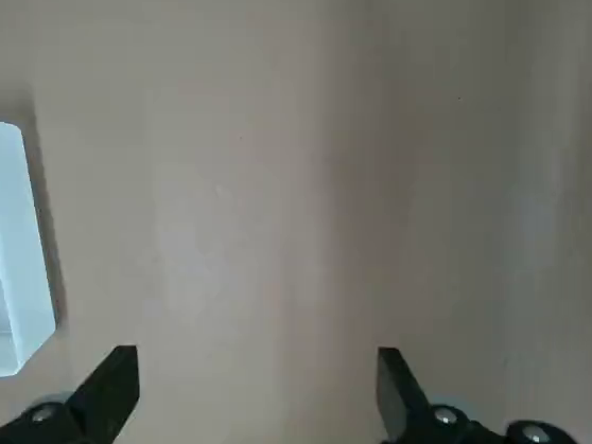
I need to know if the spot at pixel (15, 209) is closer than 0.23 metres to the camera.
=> No
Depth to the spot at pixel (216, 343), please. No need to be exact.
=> About 61 centimetres.
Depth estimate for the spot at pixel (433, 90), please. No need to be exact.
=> I'd estimate 56 centimetres.
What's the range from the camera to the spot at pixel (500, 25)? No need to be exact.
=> I'd estimate 55 centimetres.
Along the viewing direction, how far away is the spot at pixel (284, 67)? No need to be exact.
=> Depth: 55 centimetres.
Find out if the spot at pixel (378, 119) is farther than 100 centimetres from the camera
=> No
